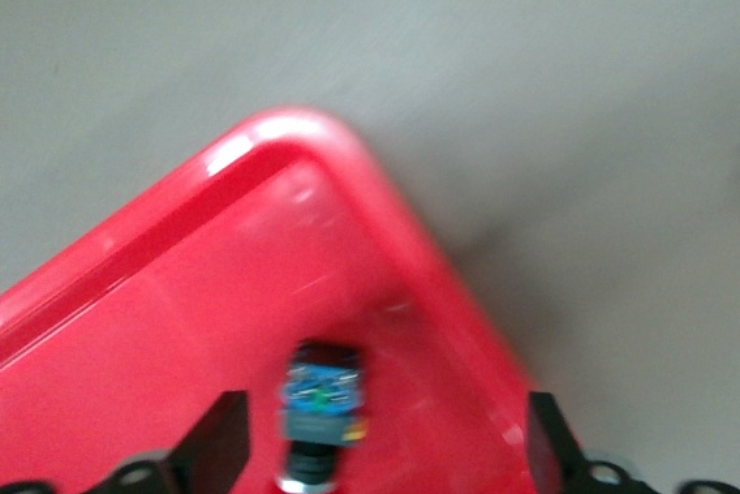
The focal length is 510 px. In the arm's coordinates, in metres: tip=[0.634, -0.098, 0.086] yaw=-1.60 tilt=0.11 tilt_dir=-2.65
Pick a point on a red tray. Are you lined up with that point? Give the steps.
Red tray: at (279, 239)
Where the gripper would land: (390, 305)
Offset right in the image ≈ -0.053 m
Offset up in the image ≈ 0.035 m
Image right, in the arm's axes = (cos(yaw), sin(yaw)) = (cos(-1.60), sin(-1.60)) = (-0.029, -1.000)
Image up, in the arm's axes = (-sin(yaw), cos(yaw)) = (1.000, -0.029)
Move = offset right * image right + offset up * image up = -0.053 * (-0.029, -1.000) + 0.035 * (1.000, -0.029) = (0.037, 0.052) m
New position = tip + move = (0.634, -0.098) + (0.037, 0.052) = (0.671, -0.046) m
Length of the move = sqrt(0.037^2 + 0.052^2) = 0.064 m
Lined up (within 0.02 m)? 0.064 >= 0.02, so no
